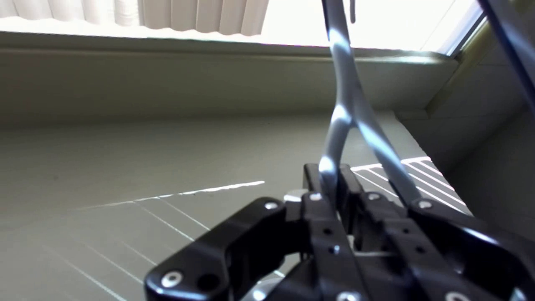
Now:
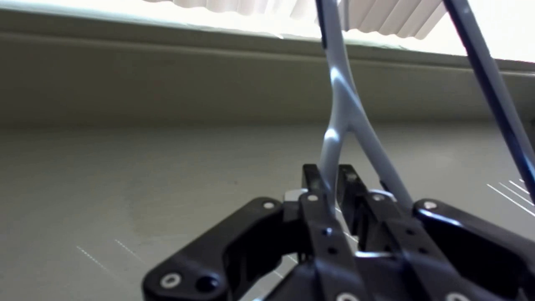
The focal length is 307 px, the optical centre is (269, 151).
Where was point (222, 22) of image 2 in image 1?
[5, 23]
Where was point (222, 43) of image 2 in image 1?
[13, 43]
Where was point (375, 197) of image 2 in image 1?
on the gripper
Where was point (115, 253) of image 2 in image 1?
out of view
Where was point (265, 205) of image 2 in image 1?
on the gripper
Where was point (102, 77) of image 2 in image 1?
out of view
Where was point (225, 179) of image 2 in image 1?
[44, 176]
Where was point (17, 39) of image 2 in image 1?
out of view
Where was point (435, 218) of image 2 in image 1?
on the gripper
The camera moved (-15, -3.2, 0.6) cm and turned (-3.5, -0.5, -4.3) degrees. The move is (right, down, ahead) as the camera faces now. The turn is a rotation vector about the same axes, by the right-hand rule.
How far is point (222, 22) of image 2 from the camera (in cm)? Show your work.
In image 1: (5, 23)
Lens distortion: small
Without the rotation = (5, 23) rotated by (3.5, 0.5, 4.3) degrees = (13, -19)
Shift in x = 13 - 222 = -209 px
Pixels from centre = 13 - 269 = -256 px
Depth = (focal length * move right - pixels from centre * move ahead) / shift = (307 * (-15) - (-256) * 0.6) / (-209) = (-4605 - (-153.6)) / (-209) = -4451.4 / (-209) = 21.3 cm
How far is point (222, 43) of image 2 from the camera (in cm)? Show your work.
In image 1: (13, 43)
Lens distortion: small
Without the rotation = (13, 43) rotated by (3.5, 0.5, 4.3) degrees = (21, 3)
Shift in x = 21 - 222 = -201 px
Pixels from centre = 21 - 269 = -248 px
Depth = (focal length * move right - pixels from centre * move ahead) / shift = (307 * (-15) - (-248) * 0.6) / (-201) = (-4605 - (-148.8)) / (-201) = -4456.2 / (-201) = 22.2 cm
